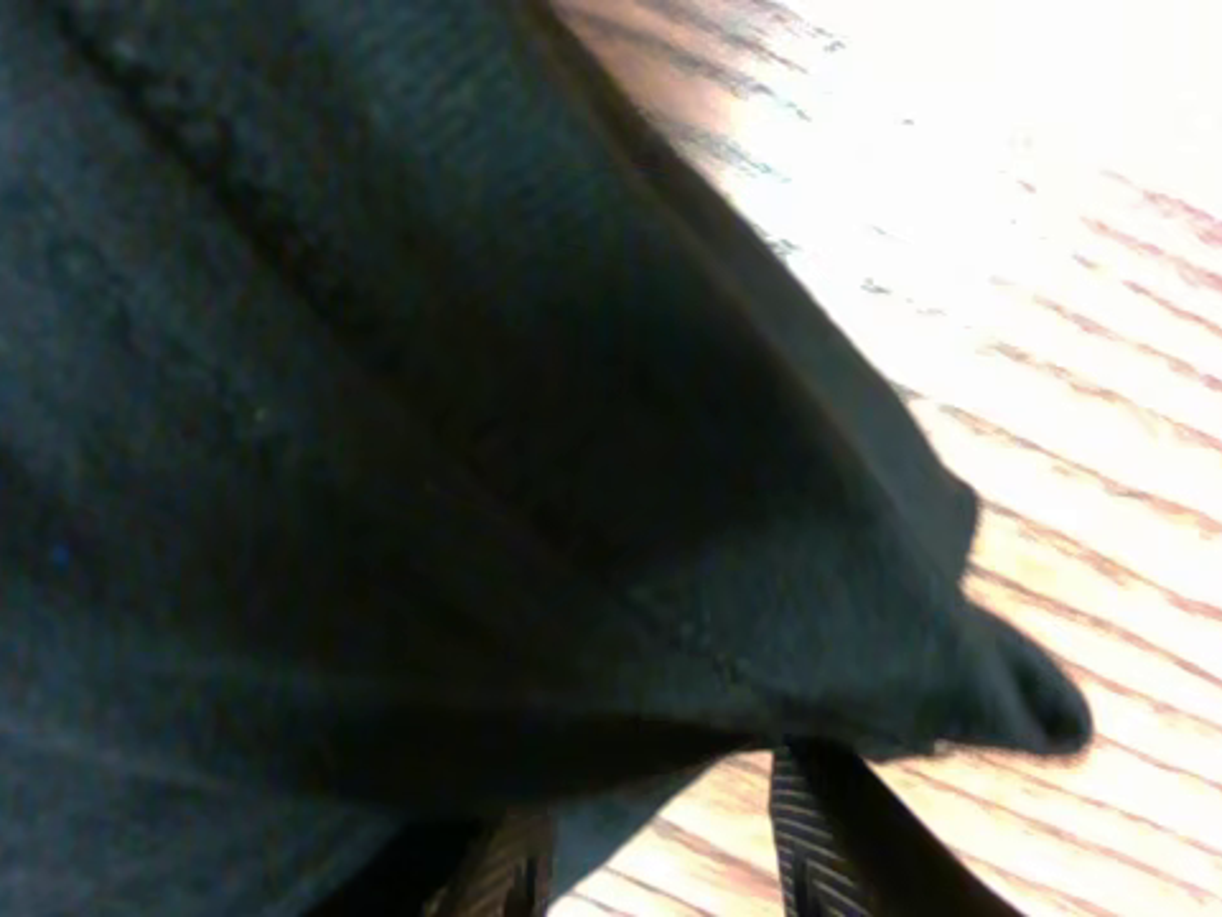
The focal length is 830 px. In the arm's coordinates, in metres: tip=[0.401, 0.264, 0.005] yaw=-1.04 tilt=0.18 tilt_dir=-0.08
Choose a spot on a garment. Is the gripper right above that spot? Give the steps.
Garment: pixel (411, 508)
Where the gripper would land: (655, 725)
Gap right in the image ≈ -0.027 m
Gap up in the image ≈ 0.029 m
Image right, in the arm's axes = (cos(yaw), sin(yaw)) = (cos(-1.04), sin(-1.04)) = (0.506, -0.862)
Image up, in the arm's axes = (-sin(yaw), cos(yaw)) = (0.862, 0.506)
Move = gap right × image right + gap up × image up = -0.027 × (0.506, -0.862) + 0.029 × (0.862, 0.506) = (0.011, 0.038) m
Goal = tip + move = (0.401, 0.264) + (0.011, 0.038) = (0.412, 0.302) m
Distance to move = √(0.011² + 0.038²) = 0.040 m
Lined up (within 0.02 m)? 0.040 ≥ 0.02, so no
